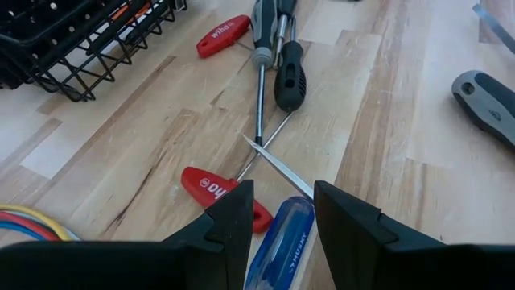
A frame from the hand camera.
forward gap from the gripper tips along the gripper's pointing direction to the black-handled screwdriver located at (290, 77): 13.9cm
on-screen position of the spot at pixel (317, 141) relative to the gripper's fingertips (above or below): above
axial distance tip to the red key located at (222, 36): 21.8cm
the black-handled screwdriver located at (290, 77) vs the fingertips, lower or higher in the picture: higher
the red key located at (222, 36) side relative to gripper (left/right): left
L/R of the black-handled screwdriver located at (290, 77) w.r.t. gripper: right
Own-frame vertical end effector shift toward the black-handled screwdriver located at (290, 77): up
